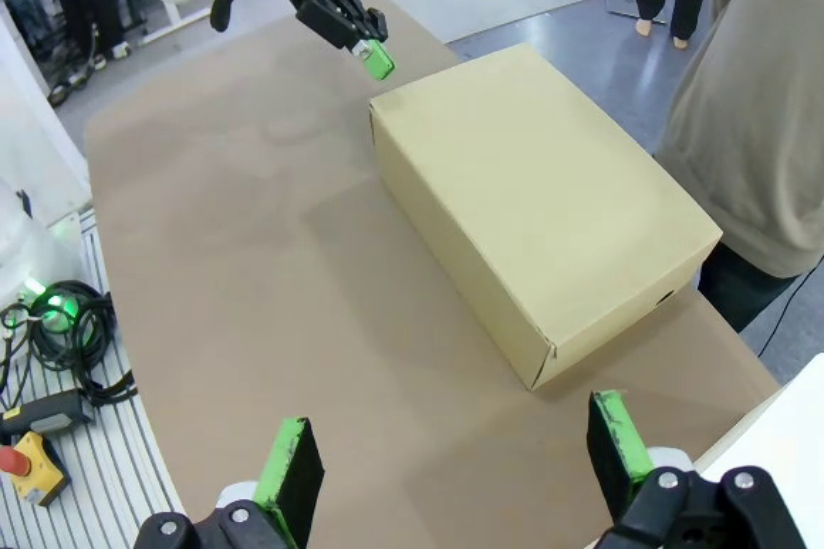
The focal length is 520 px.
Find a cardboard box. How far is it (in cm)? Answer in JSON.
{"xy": [563, 233], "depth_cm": 41.9}
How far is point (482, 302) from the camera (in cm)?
48.0
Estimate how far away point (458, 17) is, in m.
2.07
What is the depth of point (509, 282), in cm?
40.3
